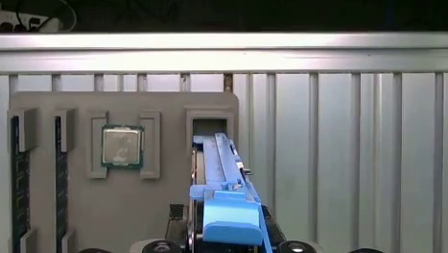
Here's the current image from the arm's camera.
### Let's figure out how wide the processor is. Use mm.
36mm.

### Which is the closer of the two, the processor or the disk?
The disk.

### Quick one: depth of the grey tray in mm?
344mm.

